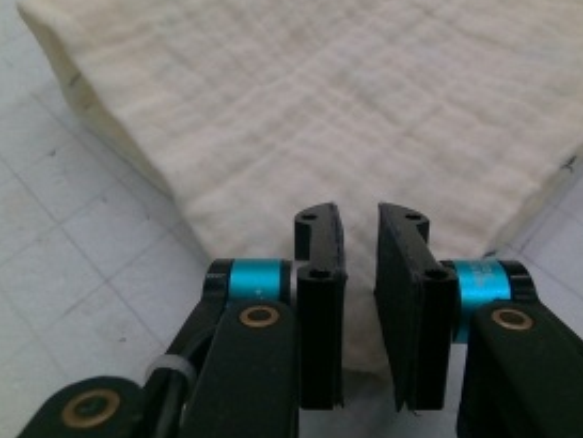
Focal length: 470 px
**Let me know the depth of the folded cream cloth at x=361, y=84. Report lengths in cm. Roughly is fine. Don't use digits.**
fifteen centimetres

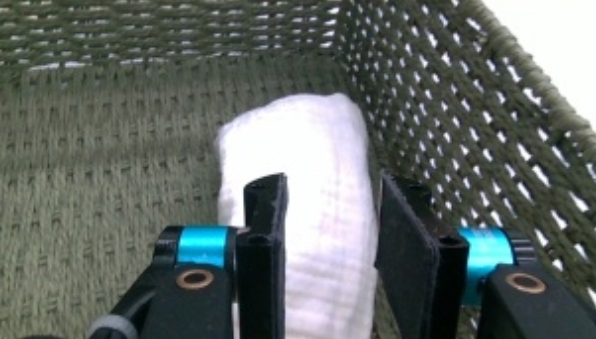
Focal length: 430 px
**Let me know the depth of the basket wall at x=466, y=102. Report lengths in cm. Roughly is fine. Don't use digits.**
nineteen centimetres

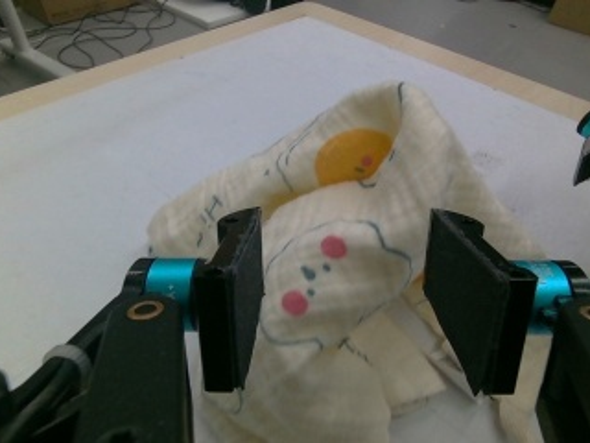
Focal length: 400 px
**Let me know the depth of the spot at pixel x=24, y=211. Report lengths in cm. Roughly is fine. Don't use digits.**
twenty-five centimetres

